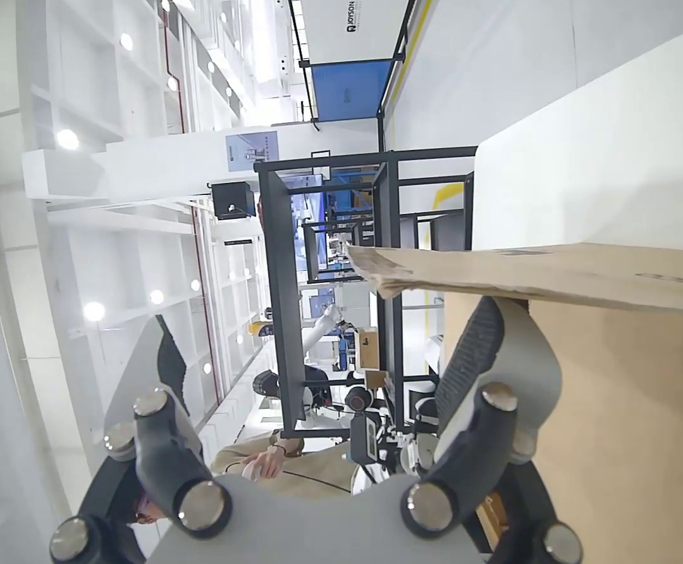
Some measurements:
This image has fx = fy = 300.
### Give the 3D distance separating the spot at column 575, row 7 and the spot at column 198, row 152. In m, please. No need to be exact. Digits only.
4.0

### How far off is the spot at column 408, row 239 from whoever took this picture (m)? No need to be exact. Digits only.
1.9

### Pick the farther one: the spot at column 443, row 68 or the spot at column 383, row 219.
spot at column 443, row 68

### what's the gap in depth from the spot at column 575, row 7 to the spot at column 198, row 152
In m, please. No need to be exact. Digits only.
2.9

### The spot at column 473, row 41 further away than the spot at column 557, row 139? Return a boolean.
true

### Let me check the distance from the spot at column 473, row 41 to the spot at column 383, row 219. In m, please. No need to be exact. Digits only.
1.5

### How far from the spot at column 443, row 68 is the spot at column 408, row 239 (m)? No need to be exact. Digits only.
1.4

